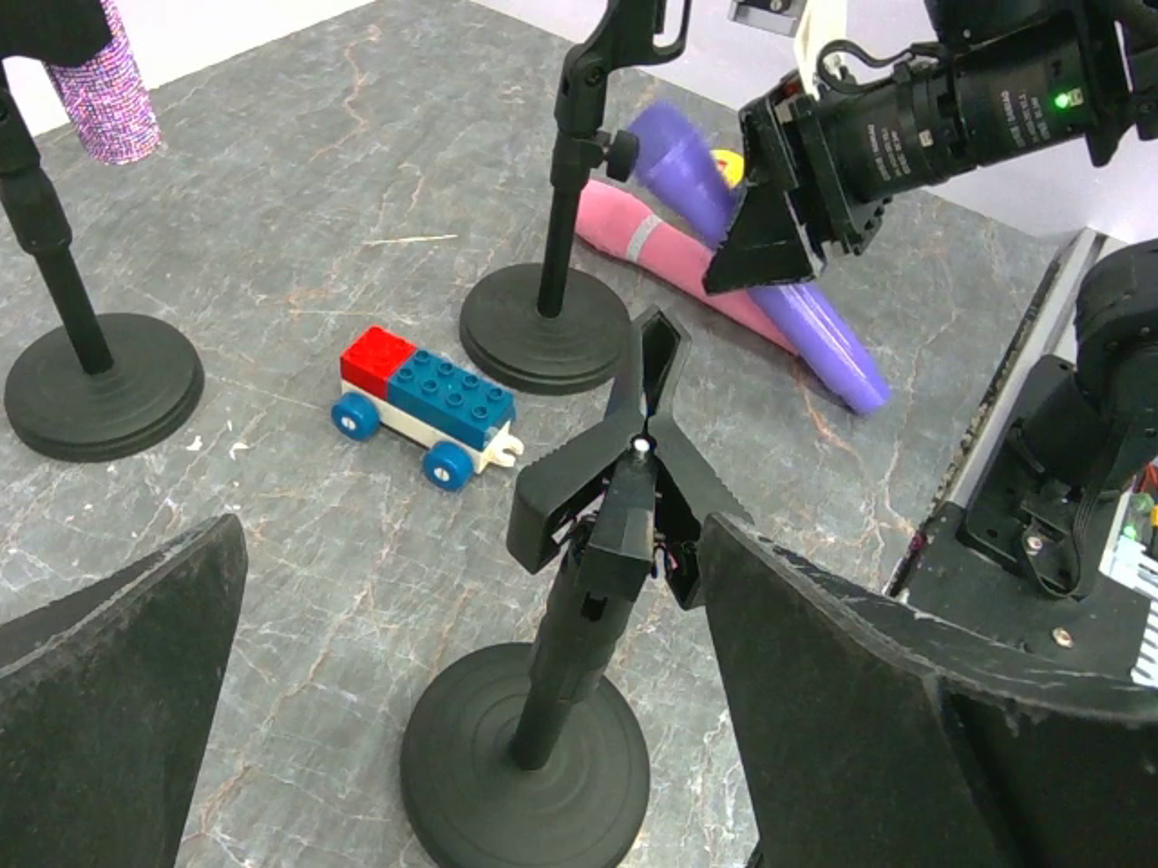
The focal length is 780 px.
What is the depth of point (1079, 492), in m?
0.455
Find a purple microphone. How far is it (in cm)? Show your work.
Position in the image: (100, 89)
Opposite edges: (62, 101), (140, 73)
Apparent size = √((140 - 62)² + (101 - 73)²) = 83 px
Physical size ≈ 3.6 cm
Depth = focal length × physical size / apparent size = 780 × 3.6 / 83 = 33.8 cm
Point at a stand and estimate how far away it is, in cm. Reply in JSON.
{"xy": [541, 315], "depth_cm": 51.0}
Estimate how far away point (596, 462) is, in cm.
17.3
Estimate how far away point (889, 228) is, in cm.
64.2
